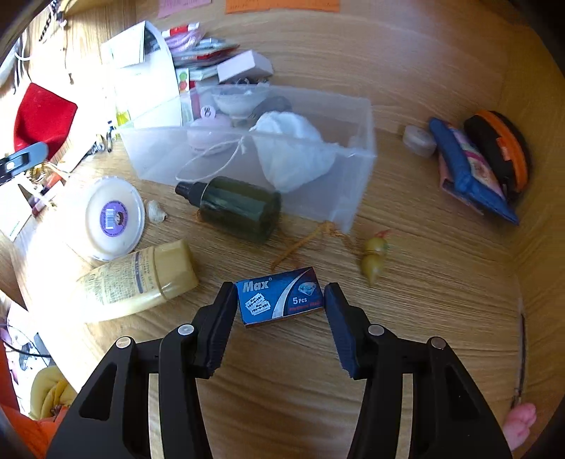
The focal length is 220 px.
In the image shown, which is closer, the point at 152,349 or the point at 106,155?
the point at 152,349

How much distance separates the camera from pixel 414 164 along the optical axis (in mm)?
262

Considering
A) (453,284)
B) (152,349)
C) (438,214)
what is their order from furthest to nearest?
(438,214) > (453,284) > (152,349)

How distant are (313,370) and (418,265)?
121 millimetres

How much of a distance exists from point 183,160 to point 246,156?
69 millimetres

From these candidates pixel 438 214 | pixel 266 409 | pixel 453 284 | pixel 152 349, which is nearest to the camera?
pixel 152 349

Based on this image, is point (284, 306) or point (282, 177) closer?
point (284, 306)

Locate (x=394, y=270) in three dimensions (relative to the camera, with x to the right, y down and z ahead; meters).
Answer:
(0.090, 0.029, 0.152)

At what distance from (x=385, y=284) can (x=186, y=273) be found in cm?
13.8

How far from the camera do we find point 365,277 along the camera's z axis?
5.86 inches

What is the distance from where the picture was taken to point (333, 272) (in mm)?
152

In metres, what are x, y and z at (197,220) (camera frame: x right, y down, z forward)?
(-0.072, -0.012, 0.182)

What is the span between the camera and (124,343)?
2.38 inches

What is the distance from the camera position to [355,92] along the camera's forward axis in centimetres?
30.2

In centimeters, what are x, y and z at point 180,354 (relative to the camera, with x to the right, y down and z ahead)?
(-3.4, 4.2, 6.1)

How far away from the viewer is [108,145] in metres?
0.296

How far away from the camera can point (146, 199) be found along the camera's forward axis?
200 mm

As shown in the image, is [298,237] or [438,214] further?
[438,214]

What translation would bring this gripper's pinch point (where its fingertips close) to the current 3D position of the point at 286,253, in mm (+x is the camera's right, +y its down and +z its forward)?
(4, -22, 32)

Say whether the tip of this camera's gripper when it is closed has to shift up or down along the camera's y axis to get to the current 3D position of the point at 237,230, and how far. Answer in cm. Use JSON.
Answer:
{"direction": "up", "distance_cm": 3.9}

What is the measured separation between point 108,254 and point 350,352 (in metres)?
0.172

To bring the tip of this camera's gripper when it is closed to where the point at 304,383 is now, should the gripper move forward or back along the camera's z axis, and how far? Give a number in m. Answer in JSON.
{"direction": "back", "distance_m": 0.027}

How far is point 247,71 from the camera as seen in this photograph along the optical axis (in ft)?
0.891

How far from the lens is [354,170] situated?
4.99 inches

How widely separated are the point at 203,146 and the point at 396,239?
180mm

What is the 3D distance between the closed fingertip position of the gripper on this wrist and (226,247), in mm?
60

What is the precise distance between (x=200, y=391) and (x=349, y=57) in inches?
17.60
